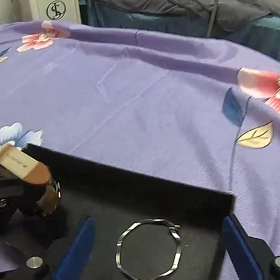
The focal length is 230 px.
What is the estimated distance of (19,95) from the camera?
0.356 metres

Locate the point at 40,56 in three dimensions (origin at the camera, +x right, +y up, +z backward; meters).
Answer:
(-0.233, 0.199, -0.466)

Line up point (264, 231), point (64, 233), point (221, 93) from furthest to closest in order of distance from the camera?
point (221, 93) → point (64, 233) → point (264, 231)

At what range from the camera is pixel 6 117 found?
0.316 metres

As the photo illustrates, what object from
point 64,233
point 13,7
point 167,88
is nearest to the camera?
point 64,233

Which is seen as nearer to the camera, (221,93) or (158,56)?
(221,93)

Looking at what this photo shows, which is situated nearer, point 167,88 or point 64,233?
point 64,233

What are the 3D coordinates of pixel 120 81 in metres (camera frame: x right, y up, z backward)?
(-0.031, 0.092, -0.344)

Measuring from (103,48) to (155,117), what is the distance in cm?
24.0

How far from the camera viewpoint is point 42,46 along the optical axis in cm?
50.9

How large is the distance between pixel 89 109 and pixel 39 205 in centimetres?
17.8

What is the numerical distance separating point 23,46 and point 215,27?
24.23 inches

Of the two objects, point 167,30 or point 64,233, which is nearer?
point 64,233

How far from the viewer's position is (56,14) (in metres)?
1.216

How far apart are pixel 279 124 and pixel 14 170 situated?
251 mm

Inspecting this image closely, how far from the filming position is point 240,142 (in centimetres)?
22.3

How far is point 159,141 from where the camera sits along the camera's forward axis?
0.794 feet

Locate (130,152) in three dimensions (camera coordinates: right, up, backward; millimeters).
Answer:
(-10, -13, -236)

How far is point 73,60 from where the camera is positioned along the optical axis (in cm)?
42.1

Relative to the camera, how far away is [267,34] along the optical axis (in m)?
0.622

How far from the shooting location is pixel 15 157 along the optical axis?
132 mm

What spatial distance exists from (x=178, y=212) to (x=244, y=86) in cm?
20.9

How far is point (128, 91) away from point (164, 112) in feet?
0.243
